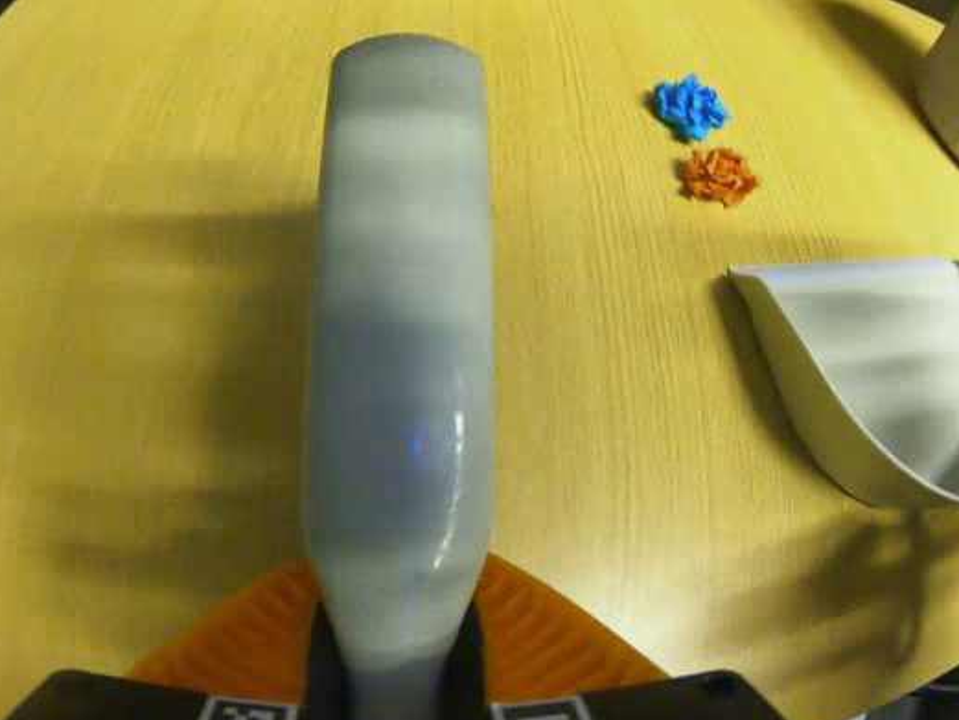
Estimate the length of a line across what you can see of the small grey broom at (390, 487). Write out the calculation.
Physical span ≈ 3.6 cm
Edges: (302, 486), (494, 489)
Apparent span = √((494 − 302)² + (489 − 486)²) = 192 px
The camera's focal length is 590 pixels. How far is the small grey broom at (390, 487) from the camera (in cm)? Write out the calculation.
Distance = focal length × physical span / apparent span = 590 × 3.6 / 192 = 11.1 cm
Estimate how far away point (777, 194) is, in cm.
27.5
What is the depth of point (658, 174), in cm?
27.7
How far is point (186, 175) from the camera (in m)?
0.268
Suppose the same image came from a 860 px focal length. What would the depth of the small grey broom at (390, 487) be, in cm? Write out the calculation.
Distance = focal length × physical span / apparent span = 860 × 3.6 / 192 = 16.1 cm
